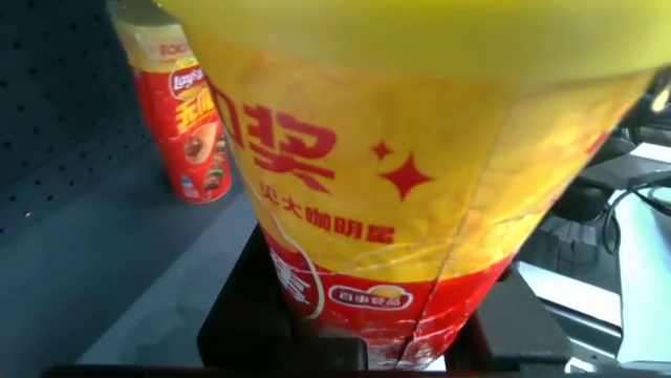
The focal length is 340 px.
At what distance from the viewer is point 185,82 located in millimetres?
291

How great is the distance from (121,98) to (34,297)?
0.217 meters

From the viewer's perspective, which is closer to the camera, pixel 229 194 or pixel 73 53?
pixel 73 53

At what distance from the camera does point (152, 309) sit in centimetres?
31.1

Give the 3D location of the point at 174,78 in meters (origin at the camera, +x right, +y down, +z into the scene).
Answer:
(-0.133, -0.095, 0.283)

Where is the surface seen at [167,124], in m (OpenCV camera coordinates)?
(-0.154, -0.062, 0.312)

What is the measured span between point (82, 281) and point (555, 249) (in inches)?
23.03

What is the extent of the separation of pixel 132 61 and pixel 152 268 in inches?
7.56

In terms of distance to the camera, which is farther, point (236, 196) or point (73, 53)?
point (236, 196)

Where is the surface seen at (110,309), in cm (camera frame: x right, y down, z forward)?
(-20.2, 10.4, 30.6)

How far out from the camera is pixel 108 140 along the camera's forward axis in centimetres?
39.1

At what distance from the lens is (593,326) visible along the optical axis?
0.421 meters

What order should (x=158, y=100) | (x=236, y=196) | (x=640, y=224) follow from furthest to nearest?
(x=640, y=224)
(x=236, y=196)
(x=158, y=100)

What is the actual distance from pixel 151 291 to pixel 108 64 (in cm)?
23.5

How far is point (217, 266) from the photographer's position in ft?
1.154

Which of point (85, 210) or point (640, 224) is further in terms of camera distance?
point (640, 224)

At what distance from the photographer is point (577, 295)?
44.9cm

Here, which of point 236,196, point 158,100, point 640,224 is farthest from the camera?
point 640,224

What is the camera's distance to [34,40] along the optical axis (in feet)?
0.932

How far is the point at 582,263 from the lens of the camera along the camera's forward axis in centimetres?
48.8

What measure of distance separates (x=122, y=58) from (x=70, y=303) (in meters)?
0.250

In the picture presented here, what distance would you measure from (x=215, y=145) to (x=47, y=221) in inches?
7.58

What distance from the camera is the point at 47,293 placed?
1.006 ft
